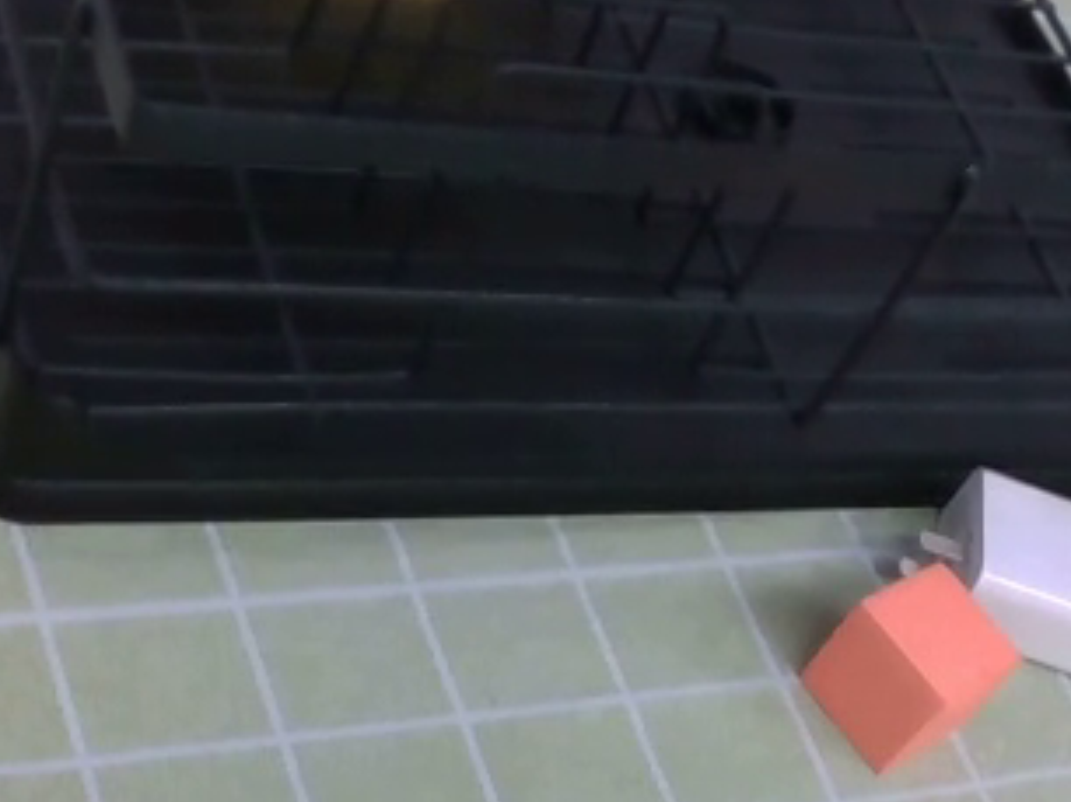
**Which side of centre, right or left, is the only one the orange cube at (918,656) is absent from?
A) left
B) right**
A)

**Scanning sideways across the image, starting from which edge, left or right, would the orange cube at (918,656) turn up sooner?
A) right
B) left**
A)

